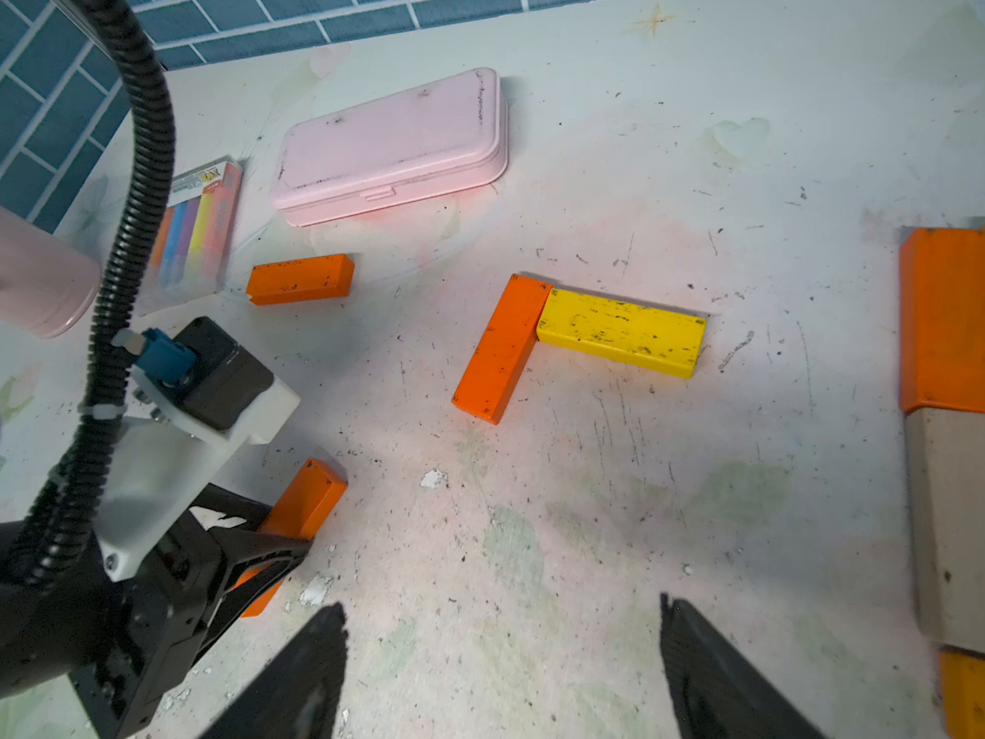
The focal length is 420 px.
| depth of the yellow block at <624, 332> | 23.7 centimetres |
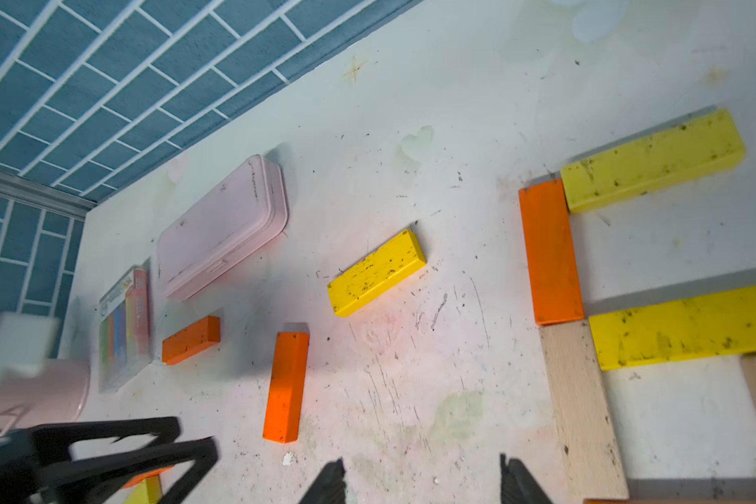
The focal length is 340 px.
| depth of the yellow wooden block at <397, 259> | 27.7 centimetres |
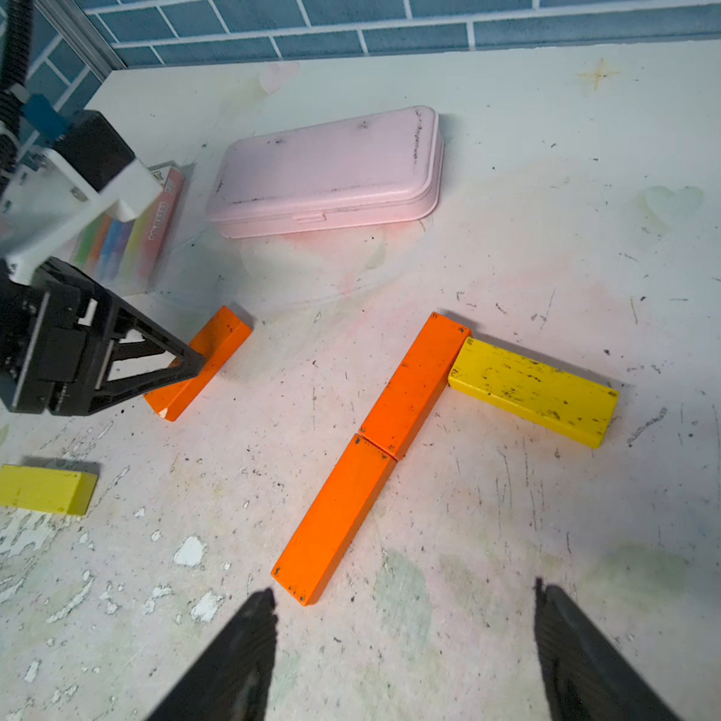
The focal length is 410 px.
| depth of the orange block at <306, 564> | 23.0 centimetres |
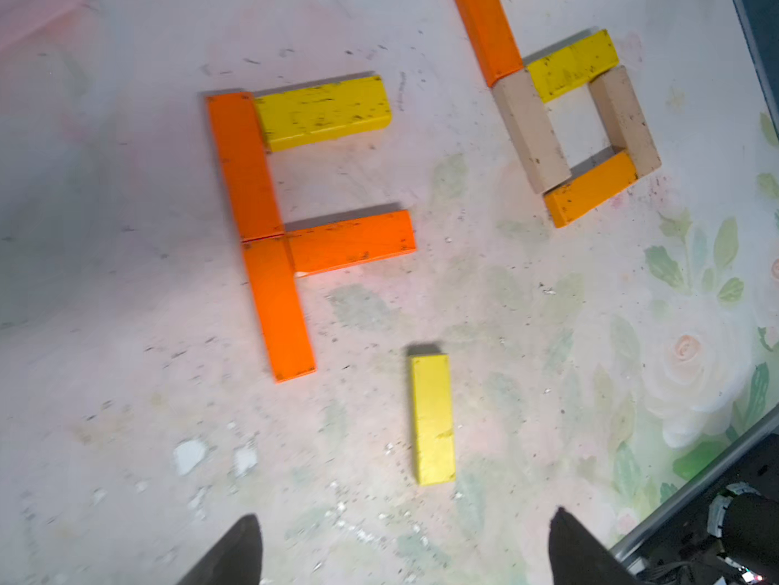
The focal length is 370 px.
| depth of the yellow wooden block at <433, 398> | 27.3 centimetres |
